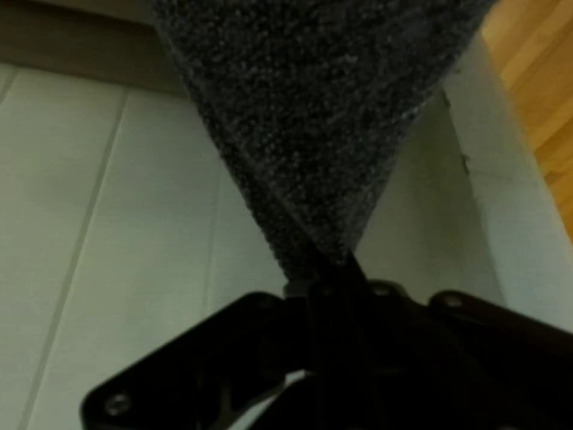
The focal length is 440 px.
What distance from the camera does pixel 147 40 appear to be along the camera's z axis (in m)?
0.30

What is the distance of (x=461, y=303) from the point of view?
0.398ft

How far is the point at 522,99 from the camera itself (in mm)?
1175

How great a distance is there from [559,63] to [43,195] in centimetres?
118.9

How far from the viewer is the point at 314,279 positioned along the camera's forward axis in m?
0.14

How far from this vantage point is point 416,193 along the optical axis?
1.198ft

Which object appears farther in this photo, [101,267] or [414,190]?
[414,190]

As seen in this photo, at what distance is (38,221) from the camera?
0.857ft

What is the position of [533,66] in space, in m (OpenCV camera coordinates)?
(0.587, -0.354, 1.100)

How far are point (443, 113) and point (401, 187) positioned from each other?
0.08 meters

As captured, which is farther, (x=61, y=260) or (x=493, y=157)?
(x=493, y=157)

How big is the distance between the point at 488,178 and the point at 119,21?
0.29 m

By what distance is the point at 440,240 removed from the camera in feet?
1.12

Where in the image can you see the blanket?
(309, 101)

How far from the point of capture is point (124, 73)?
0.32 meters

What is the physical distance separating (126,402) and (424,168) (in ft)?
1.11

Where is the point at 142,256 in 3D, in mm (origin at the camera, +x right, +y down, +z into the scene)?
(-91, 26, 270)

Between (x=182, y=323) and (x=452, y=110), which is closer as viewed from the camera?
(x=182, y=323)
